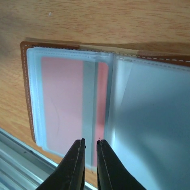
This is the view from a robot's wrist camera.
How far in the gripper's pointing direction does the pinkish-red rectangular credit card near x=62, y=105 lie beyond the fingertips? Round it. 4 centimetres along the approach axis.
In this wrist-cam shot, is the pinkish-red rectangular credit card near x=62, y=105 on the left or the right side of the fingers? Left, no doubt.
